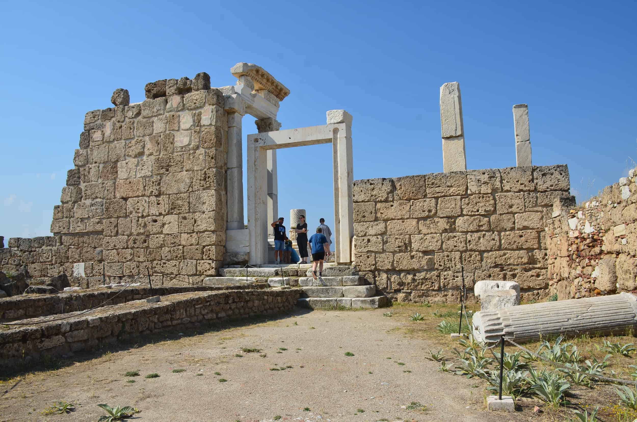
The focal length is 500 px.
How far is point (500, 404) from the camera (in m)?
3.557
